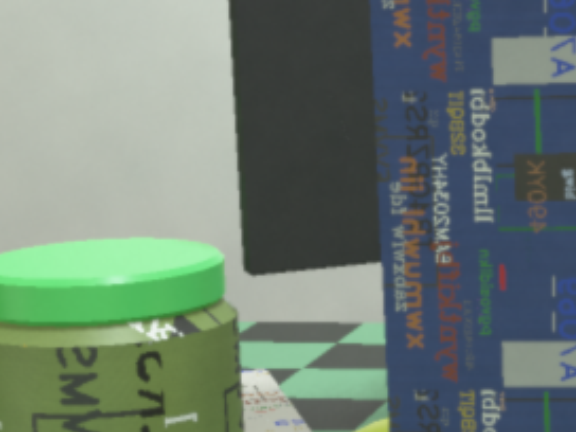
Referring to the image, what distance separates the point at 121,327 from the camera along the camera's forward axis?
0.70m

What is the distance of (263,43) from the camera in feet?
2.32

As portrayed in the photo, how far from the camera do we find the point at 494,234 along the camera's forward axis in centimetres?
49.8

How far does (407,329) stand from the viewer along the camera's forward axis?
1.661 ft
